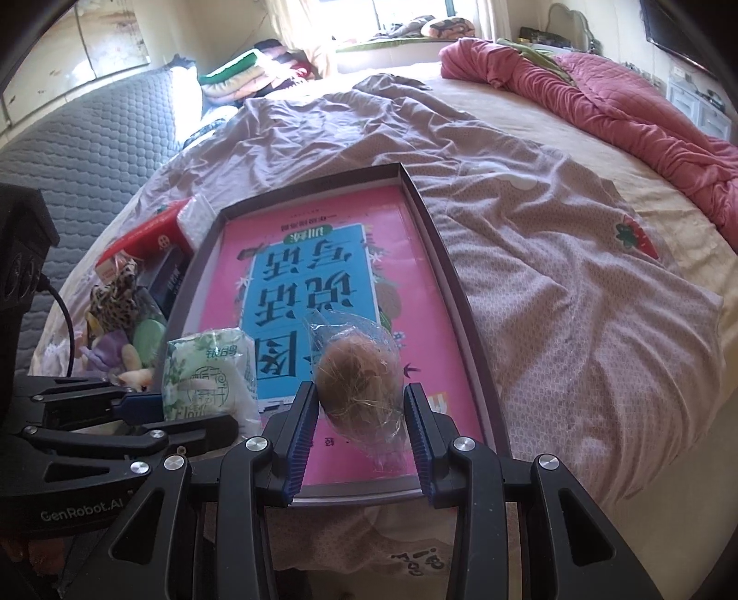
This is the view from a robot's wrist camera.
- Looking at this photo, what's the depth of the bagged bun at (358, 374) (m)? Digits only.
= 0.106
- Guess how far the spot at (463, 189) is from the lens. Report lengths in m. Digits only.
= 0.268
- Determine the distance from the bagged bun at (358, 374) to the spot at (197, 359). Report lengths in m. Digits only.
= 0.096
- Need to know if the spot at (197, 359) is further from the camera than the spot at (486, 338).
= no
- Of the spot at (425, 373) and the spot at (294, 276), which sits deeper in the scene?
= spot at (294, 276)
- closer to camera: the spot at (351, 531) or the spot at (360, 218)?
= spot at (351, 531)
